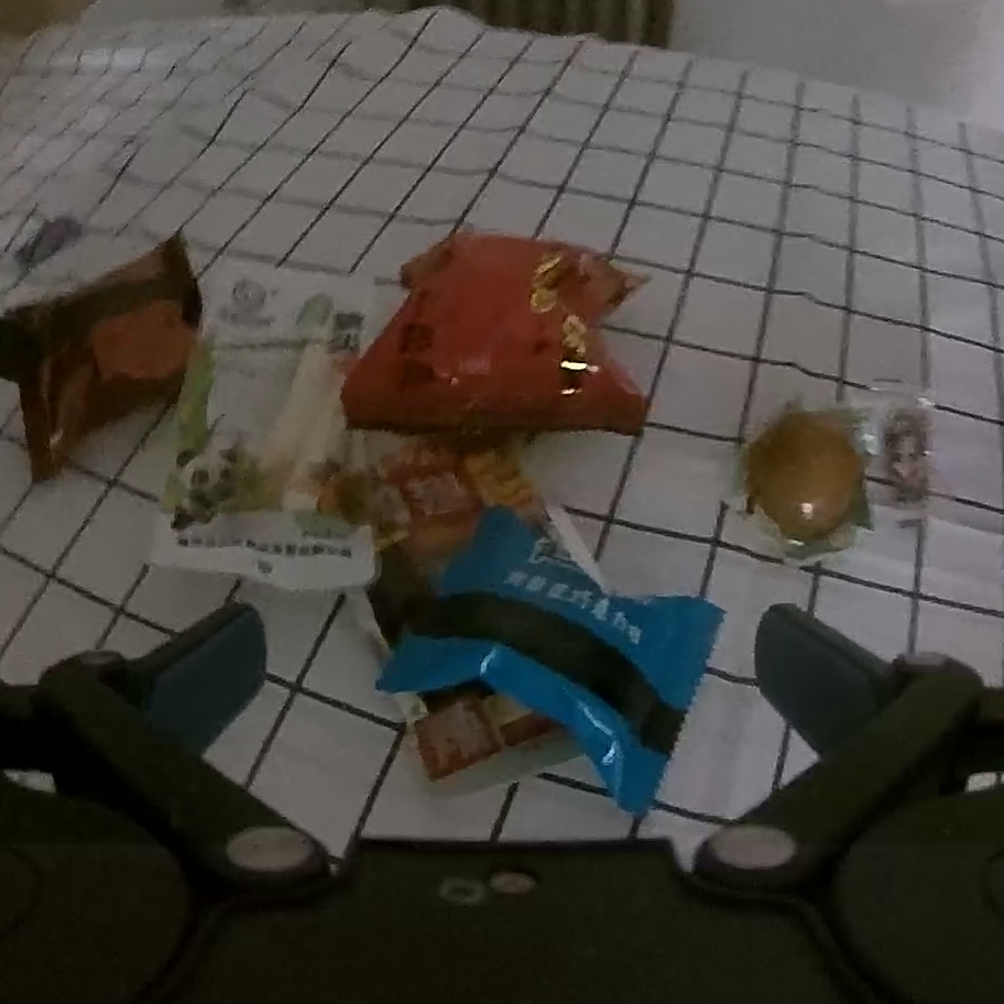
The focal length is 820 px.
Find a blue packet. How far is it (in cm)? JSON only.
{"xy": [517, 618], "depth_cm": 21.2}
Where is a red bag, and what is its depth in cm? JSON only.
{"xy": [492, 345], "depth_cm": 27.2}
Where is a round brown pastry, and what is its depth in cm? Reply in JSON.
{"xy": [805, 464], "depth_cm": 26.8}
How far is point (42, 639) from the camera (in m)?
0.258
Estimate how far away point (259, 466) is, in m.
0.275
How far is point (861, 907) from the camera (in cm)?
4.7
